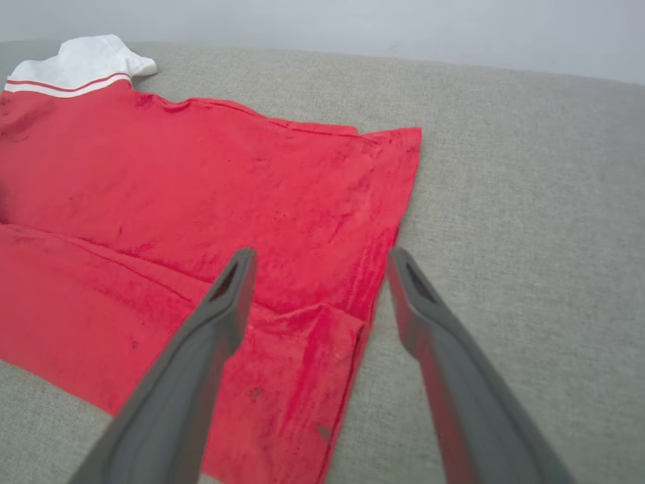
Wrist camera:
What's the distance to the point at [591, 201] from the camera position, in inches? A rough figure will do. about 9 inches
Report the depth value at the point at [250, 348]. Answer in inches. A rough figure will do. about 7 inches
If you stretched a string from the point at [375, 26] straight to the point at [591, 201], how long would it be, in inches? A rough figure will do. about 16 inches
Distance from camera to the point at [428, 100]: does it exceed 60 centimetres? no
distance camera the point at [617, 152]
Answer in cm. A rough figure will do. about 24 centimetres
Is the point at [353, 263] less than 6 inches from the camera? no
